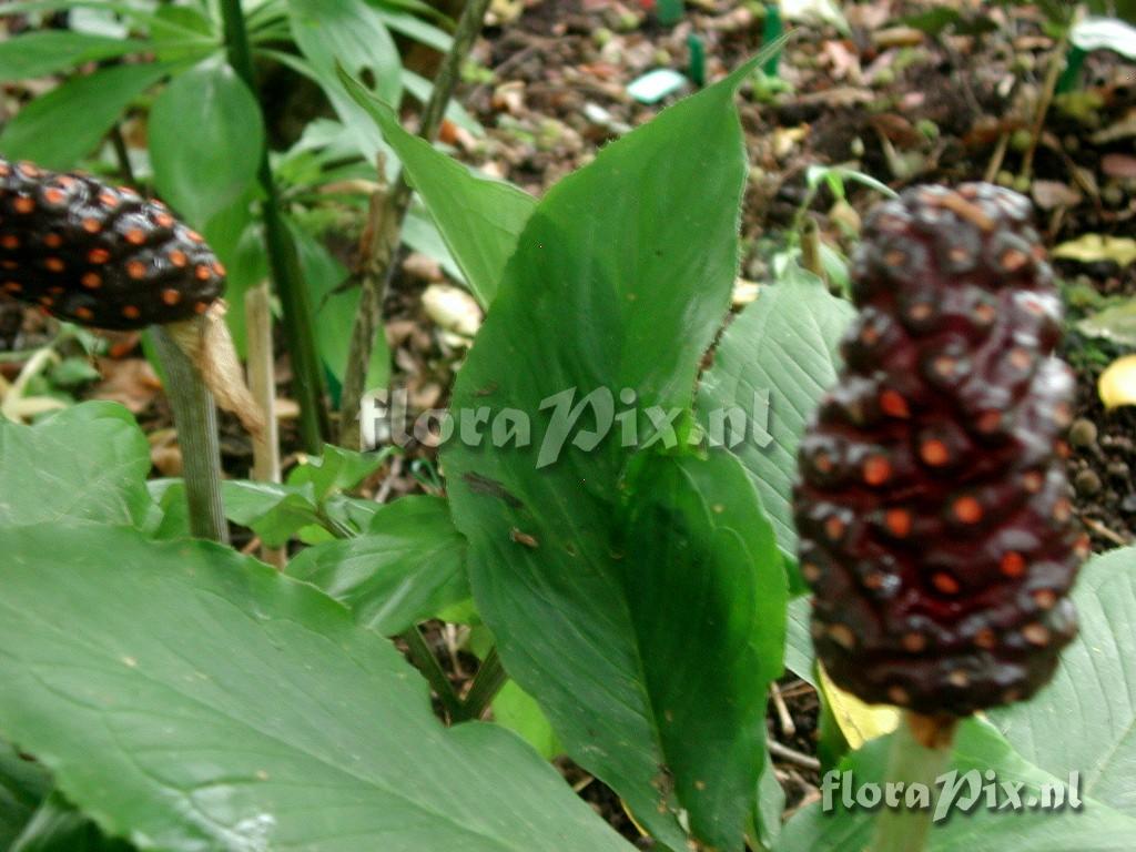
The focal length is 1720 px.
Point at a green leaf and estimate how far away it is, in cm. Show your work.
Pixel: (776, 381)
Edge pixels: (792, 267), (792, 587)
Apparent span = 587 - 267 = 320 px
Physical span: about 7.3 cm
Depth = focal length * physical span / apparent span = 1720 * 7.3 / 320 = 39.2 cm
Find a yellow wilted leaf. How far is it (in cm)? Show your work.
Pixel: (856, 713)
Edge pixels: (820, 688), (890, 732)
Apparent span = sqrt((890 - 820)^2 + (732 - 688)^2) = 83 px
Physical span: about 1.9 cm
Depth = focal length * physical span / apparent span = 1720 * 1.9 / 83 = 39.4 cm
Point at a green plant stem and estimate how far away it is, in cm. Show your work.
Pixel: (194, 439)
Edge pixels: (160, 326), (217, 539)
Apparent span = sqrt((217 - 160)^2 + (539 - 326)^2) = 220 px
Physical span: about 4.8 cm
Depth = focal length * physical span / apparent span = 1720 * 4.8 / 220 = 37.5 cm
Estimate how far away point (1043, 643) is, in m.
0.266
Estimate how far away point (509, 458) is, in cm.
36.4
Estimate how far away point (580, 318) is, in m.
0.358
